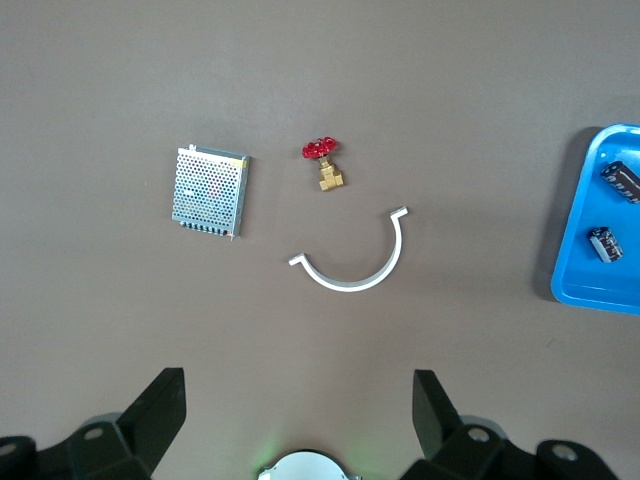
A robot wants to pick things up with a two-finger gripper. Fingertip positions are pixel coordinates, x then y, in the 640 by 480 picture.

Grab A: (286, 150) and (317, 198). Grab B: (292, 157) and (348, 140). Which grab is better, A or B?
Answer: B

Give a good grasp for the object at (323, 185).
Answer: [[317, 135], [331, 192]]

